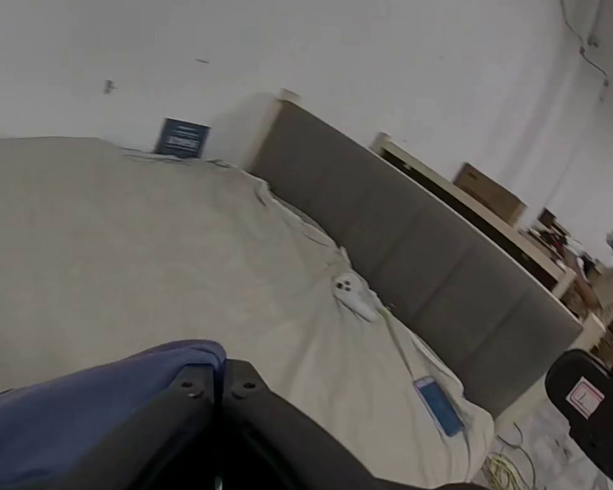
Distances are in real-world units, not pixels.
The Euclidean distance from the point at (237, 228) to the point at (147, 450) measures 33 in.
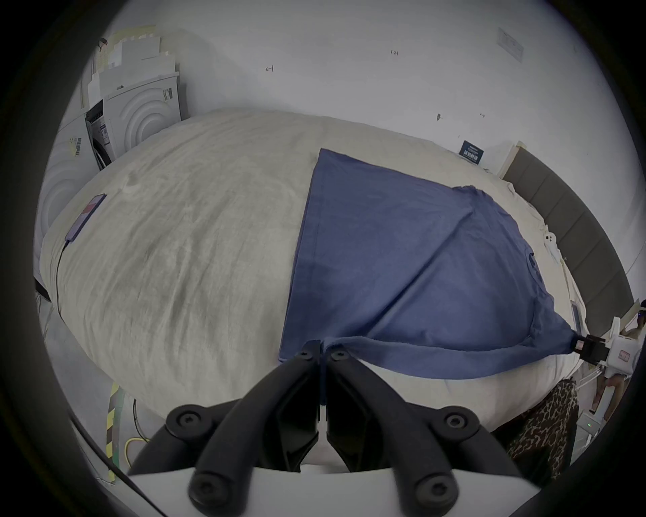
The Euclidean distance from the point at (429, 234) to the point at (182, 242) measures 15 in.
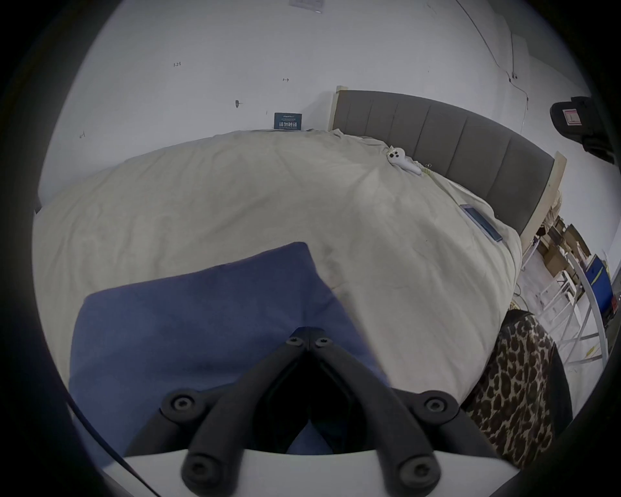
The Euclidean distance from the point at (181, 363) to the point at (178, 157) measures 24 in.
